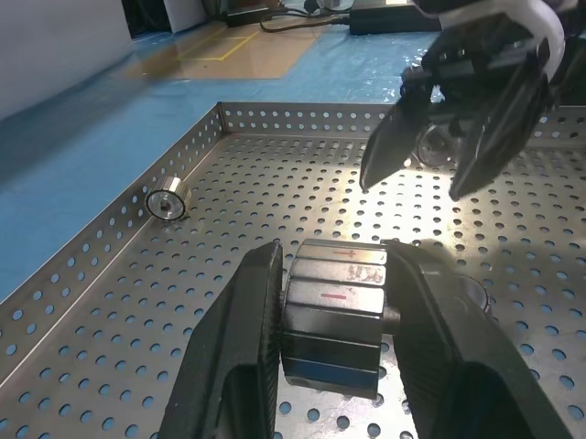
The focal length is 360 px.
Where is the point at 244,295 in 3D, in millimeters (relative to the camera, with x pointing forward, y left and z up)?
(73, 10, -16)

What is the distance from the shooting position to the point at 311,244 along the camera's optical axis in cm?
9.1

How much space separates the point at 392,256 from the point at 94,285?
0.252m

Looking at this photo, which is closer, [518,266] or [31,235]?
[518,266]

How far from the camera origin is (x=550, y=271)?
227 millimetres

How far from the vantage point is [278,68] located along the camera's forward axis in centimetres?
63.0

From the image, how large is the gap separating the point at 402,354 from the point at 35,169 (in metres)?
0.491

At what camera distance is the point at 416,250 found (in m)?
0.087

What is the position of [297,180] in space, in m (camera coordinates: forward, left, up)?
(0.343, -0.003, 0.037)

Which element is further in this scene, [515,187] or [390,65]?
[390,65]

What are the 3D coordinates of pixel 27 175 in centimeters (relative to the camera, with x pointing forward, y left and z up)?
(41.8, 31.6, 5.3)

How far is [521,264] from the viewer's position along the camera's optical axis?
0.234 meters

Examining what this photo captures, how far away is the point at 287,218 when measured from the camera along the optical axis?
303 mm

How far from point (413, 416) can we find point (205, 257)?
0.221 m

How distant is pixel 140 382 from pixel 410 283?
0.186 metres

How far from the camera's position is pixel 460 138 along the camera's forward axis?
0.712ft

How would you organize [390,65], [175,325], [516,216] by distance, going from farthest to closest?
[390,65] → [516,216] → [175,325]

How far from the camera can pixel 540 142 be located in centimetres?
33.7

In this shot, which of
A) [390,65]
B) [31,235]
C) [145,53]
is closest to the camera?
[31,235]

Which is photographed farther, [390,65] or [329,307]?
[390,65]

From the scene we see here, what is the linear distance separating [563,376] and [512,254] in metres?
0.084

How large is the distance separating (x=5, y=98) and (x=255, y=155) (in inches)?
18.31

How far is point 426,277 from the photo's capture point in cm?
7.4
